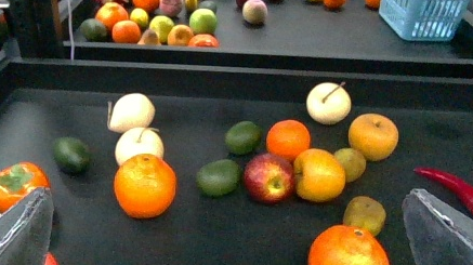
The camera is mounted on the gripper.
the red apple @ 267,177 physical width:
8 centimetres
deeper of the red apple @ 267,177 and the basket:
The basket
